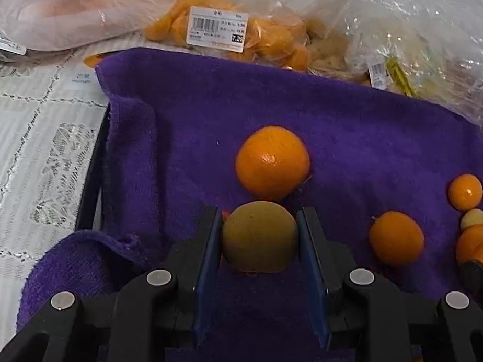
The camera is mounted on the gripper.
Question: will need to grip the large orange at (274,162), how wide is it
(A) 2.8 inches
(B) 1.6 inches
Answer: (B)

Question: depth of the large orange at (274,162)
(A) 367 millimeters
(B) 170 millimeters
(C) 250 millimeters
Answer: (B)

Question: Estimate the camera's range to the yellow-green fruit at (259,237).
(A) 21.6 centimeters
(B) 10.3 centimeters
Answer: (B)

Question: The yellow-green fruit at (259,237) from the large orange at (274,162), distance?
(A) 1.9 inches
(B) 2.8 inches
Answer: (B)

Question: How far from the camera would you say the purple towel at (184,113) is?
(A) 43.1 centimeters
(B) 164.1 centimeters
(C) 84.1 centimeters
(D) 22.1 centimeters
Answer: (D)

